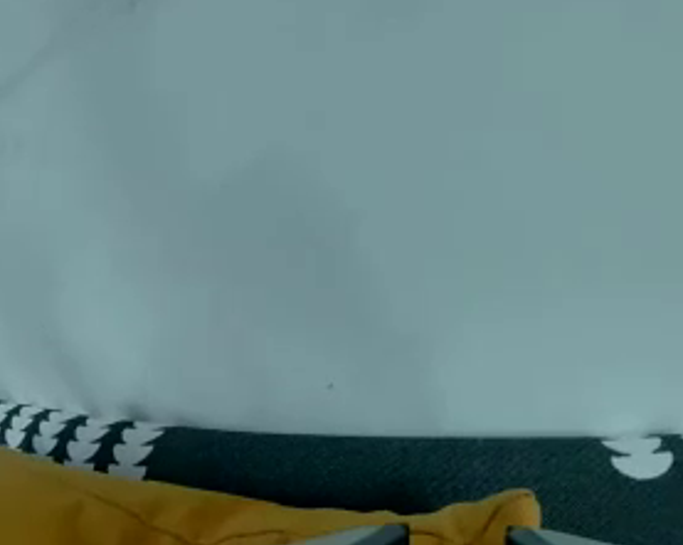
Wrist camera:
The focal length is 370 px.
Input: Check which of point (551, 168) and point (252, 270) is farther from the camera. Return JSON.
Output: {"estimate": "point (252, 270)"}
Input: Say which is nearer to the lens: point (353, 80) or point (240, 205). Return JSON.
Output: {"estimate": "point (353, 80)"}
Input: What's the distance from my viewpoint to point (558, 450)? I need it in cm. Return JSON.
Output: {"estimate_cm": 18.3}
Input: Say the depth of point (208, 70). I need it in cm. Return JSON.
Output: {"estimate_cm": 18.5}
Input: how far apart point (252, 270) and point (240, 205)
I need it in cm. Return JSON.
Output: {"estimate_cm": 3.6}
